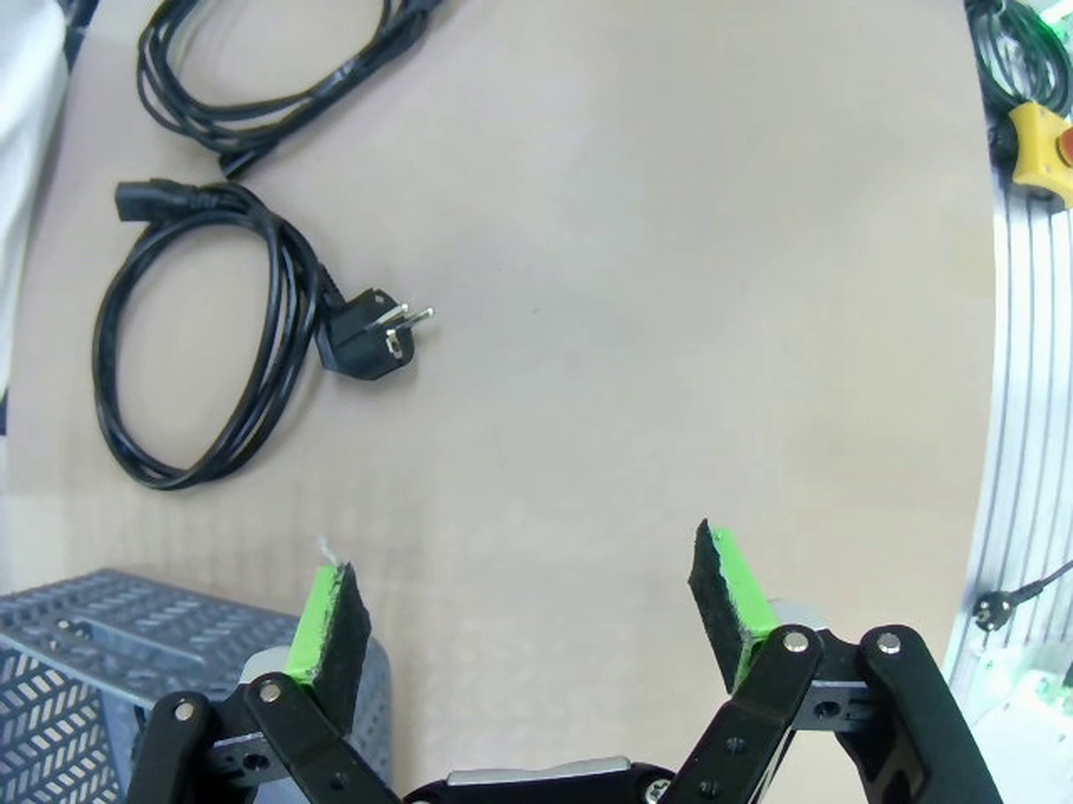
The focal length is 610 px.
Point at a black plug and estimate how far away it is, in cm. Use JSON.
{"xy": [362, 335], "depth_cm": 25.3}
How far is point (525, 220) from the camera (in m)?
0.277
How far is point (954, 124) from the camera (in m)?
0.266
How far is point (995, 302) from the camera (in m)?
0.268
